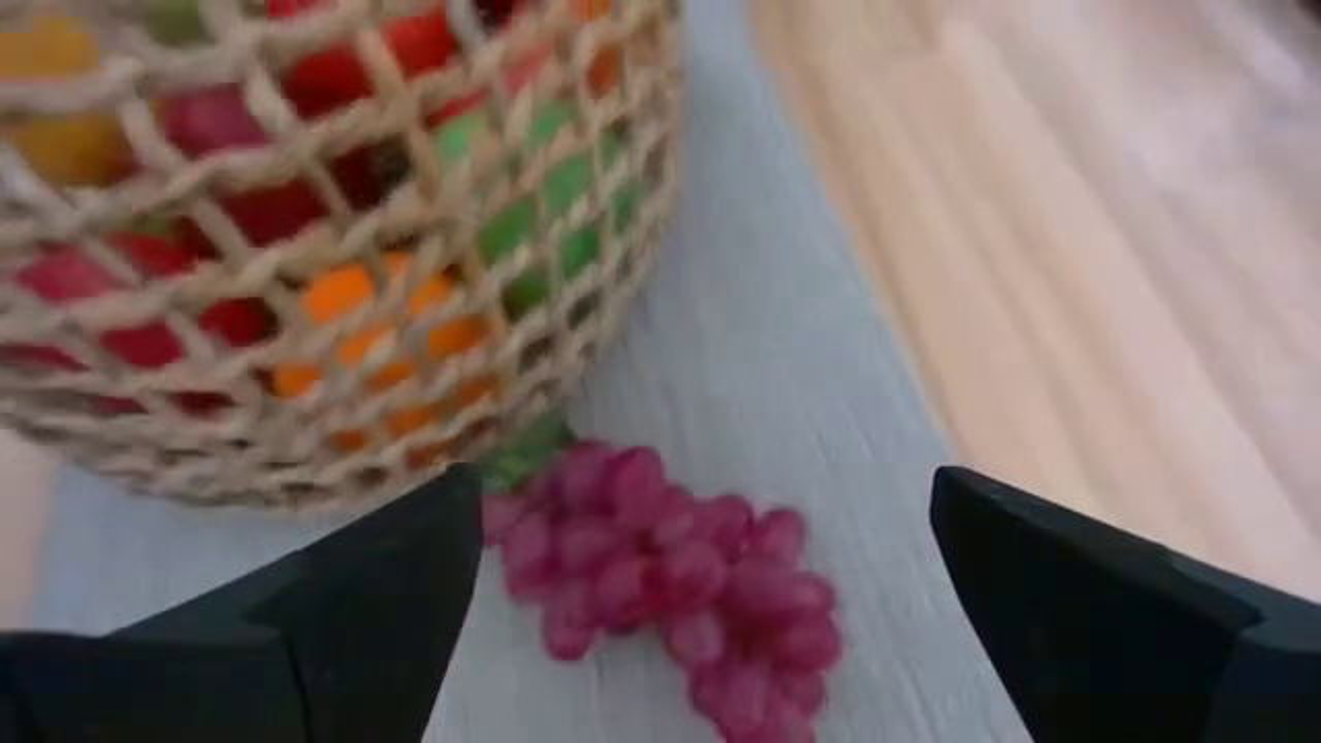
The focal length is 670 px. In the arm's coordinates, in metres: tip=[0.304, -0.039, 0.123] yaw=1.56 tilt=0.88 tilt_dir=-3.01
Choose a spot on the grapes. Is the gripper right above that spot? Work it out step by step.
Grapes: at (669, 568)
Spot straight below the gripper: (745, 599)
Gap right in the image: about -0.020 m
Gap up in the image: about 0.007 m
Image right, in the arm's axes = (cos(yaw), sin(yaw)) = (cos(1.56), sin(1.56)) = (0.011, 1.000)
Image up, in the arm's axes = (-sin(yaw), cos(yaw)) = (-1.000, 0.011)
Move = gap right * image right + gap up * image up = -0.020 * (0.011, 1.000) + 0.007 * (-1.000, 0.011) = (-0.007, -0.020) m
Target = tip + move = (0.304, -0.039) + (-0.007, -0.020) = (0.297, -0.059) m
Distance to move = sqrt((-0.007)^2 + (-0.020)^2) = 0.021 m
Lined up (within 0.02 m)? 0.021 >= 0.02, so no
